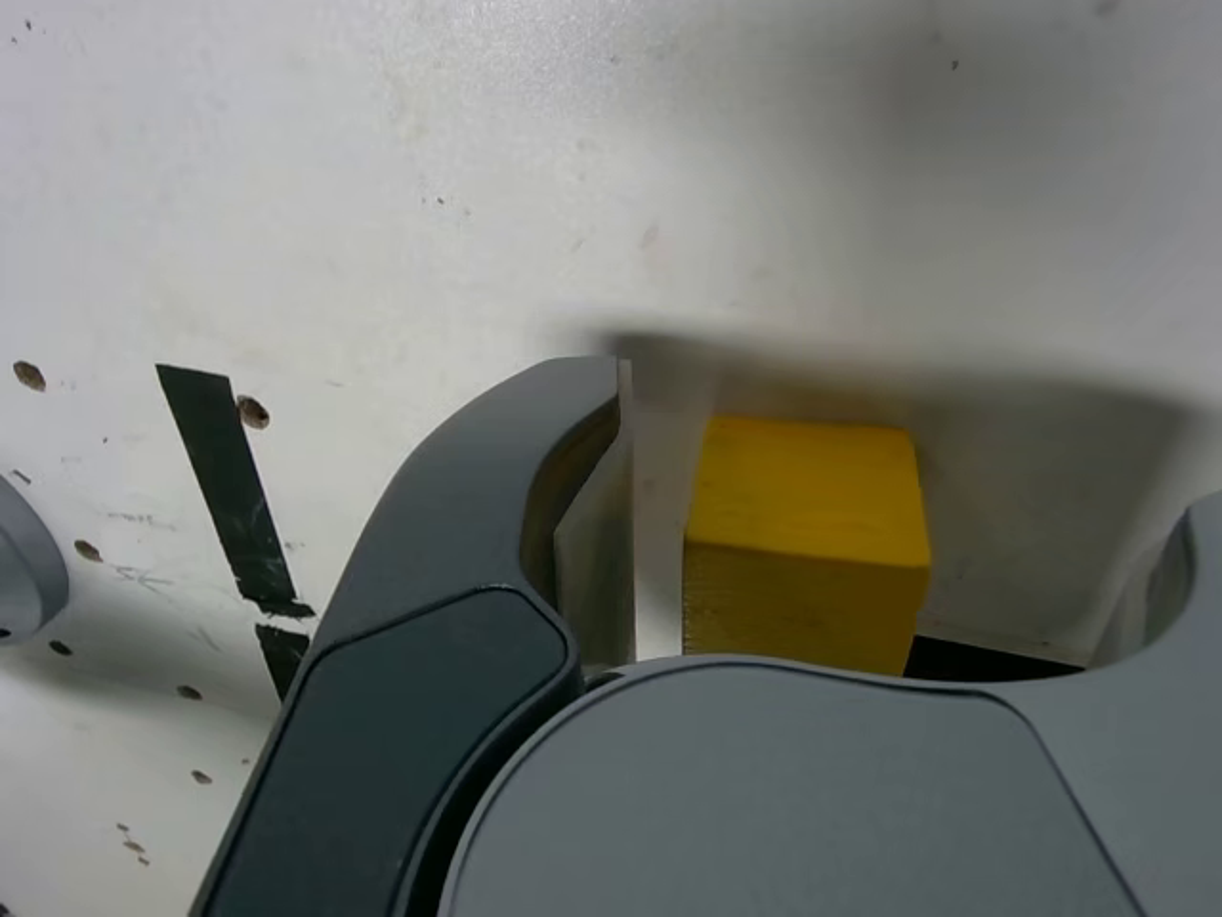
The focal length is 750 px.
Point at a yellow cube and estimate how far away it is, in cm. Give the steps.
Position in the image: (804, 543)
Endpoints: (686, 529), (929, 555)
Size in pixels = √((929 - 686)² + (555 - 529)²) = 244 px
True size ≈ 3.7 cm
Distance = focal length · true size / size in pixels = 750 · 3.7 / 244 = 11.4 cm
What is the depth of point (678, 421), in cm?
15.6
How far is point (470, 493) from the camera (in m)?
0.088
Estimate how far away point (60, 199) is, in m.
0.158
